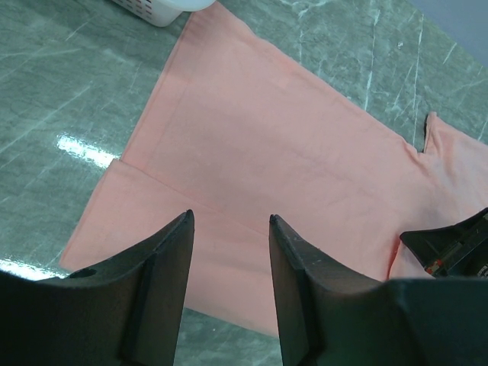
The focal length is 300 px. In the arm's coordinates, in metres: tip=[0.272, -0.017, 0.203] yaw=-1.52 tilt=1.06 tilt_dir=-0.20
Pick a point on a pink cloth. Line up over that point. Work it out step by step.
Pink cloth: at (242, 139)
Going straight down, the gripper lands at: (167, 221)
Offset right in the image ≈ 0.085 m
Offset up in the image ≈ 0.102 m
Image right, in the arm's axes = (cos(yaw), sin(yaw)) = (cos(-1.52), sin(-1.52)) = (0.051, -0.999)
Image up, in the arm's axes = (-sin(yaw), cos(yaw)) = (0.999, 0.051)
Move = offset right · image right + offset up · image up = 0.085 · (0.051, -0.999) + 0.102 · (0.999, 0.051) = (0.106, -0.080) m
Target = tip + move = (0.272, -0.017) + (0.106, -0.080) = (0.378, -0.097) m
Distance to move = √(0.106² + (-0.080)²) = 0.133 m
Lined up before the move (within 0.02 m)? 0.133 ≥ 0.02, so no
